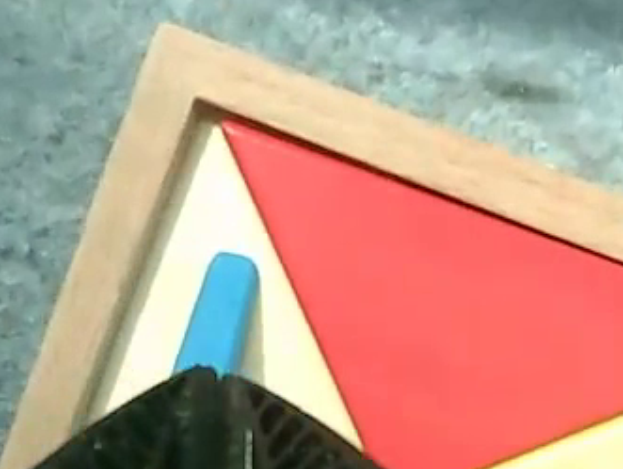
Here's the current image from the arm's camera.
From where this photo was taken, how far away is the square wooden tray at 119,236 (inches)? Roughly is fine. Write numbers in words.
Five inches.
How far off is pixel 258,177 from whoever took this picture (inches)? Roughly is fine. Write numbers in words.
Five inches.
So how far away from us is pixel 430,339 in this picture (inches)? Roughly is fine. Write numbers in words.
Five inches.
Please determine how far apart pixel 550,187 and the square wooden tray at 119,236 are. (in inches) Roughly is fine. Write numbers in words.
Three inches.
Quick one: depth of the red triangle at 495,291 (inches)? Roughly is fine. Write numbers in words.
Five inches.
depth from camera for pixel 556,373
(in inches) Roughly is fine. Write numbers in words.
Five inches.
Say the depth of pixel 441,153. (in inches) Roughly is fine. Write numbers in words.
Five inches.
